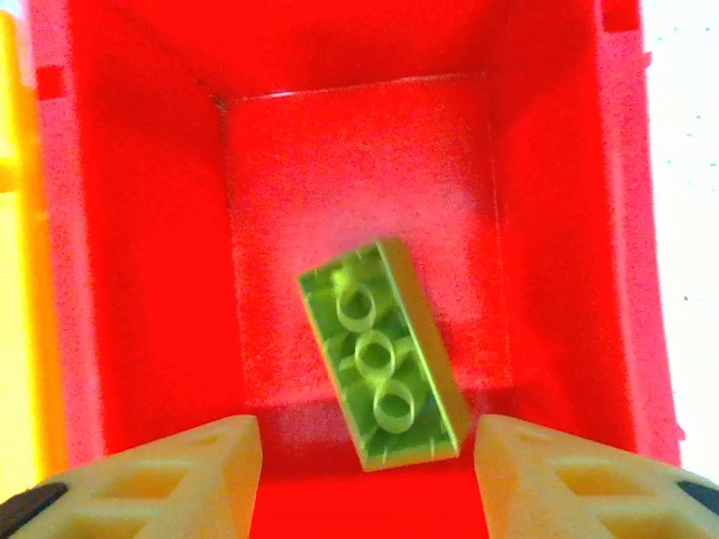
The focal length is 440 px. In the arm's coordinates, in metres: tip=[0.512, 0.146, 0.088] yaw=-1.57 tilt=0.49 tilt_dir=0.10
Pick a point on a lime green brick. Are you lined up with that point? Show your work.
Lime green brick: at (406, 412)
Spot straight below the gripper: (374, 391)
Error right in the image ~ 0.009 m
Error up in the image ~ -0.007 m
Image right, in the arm's axes = (cos(yaw), sin(yaw)) = (cos(-1.57), sin(-1.57)) = (0.001, -1.000)
Image up, in the arm's axes = (-sin(yaw), cos(yaw)) = (1.000, 0.001)
Move = error right * image right + error up * image up = 0.009 * (0.001, -1.000) + (-0.007) * (1.000, 0.001) = (-0.007, -0.009) m
New position = tip + move = (0.512, 0.146) + (-0.007, -0.009) = (0.505, 0.137) m
Distance to move = sqrt((-0.007)**2 + (-0.009)**2) = 0.011 m
Lined up (within 0.02 m)? 0.011 < 0.02, so yes
